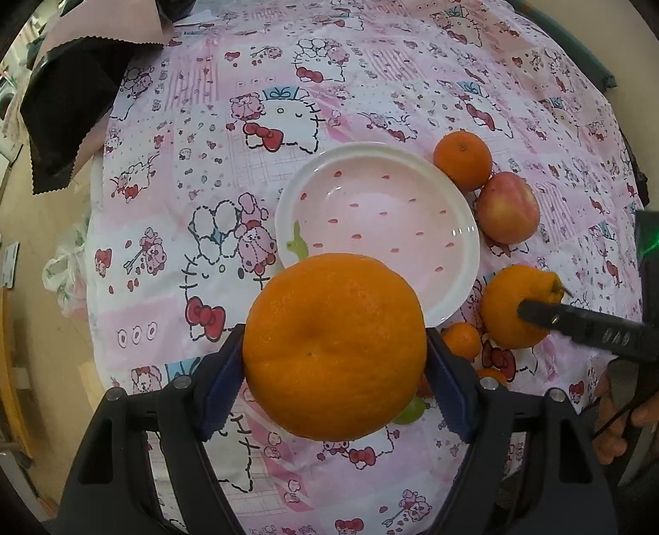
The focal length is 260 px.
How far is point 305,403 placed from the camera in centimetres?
7.8

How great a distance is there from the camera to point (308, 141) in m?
0.276

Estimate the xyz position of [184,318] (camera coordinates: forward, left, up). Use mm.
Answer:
(205, 129, -46)

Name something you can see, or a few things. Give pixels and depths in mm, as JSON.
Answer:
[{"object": "pink cartoon-print bedspread", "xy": [376, 75], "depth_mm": 330}, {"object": "pink strawberry plate", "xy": [334, 168], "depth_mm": 258}]

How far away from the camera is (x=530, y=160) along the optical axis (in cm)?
30.3

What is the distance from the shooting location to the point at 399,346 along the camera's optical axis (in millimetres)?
82

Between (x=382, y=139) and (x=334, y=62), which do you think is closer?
(x=382, y=139)

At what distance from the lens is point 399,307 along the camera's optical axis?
0.088 meters

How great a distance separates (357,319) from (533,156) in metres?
0.445

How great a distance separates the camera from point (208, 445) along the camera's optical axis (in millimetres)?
175

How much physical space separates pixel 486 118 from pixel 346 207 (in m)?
0.301

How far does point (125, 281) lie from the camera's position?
205mm

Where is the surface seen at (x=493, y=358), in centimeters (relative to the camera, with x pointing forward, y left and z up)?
(22.9, -17.5, -9.9)

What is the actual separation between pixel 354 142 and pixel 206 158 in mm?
168

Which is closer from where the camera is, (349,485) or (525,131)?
(349,485)

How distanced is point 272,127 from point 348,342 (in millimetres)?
284

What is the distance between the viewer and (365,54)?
0.341 metres
